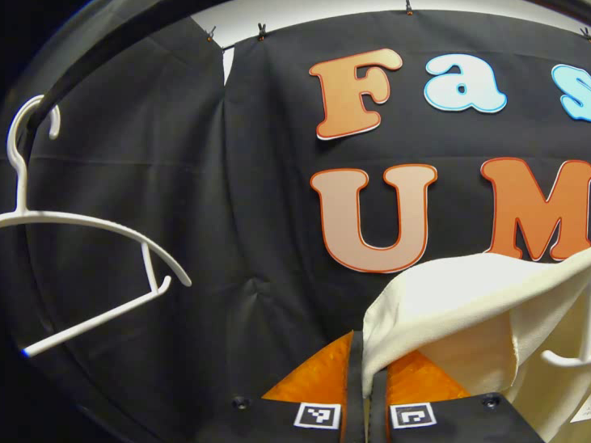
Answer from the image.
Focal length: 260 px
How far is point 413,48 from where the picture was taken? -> 59.9 cm
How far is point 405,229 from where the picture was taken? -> 63.8 cm
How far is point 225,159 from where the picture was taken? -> 84.2 cm
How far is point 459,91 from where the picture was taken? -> 54.6 cm
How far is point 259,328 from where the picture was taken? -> 80.5 cm
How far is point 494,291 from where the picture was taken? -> 9.0 cm
